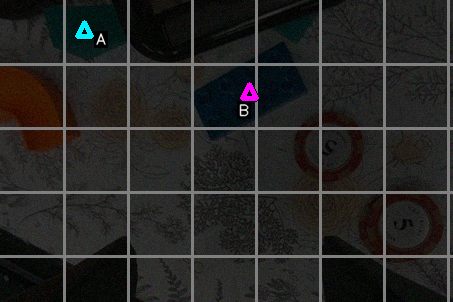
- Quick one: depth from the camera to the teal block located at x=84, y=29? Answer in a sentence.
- The teal block located at x=84, y=29 sits 26.6 cm from the camera.
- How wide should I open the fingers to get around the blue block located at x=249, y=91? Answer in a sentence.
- From the image, the width of the blue block located at x=249, y=91 is estimated at 3.2 cm.
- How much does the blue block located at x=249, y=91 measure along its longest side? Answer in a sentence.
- Tip to tip, the blue block located at x=249, y=91 measures about 6.3 cm.
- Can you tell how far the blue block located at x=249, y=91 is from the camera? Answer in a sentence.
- Judging by eye, the blue block located at x=249, y=91 is 25.3 cm from the camera.
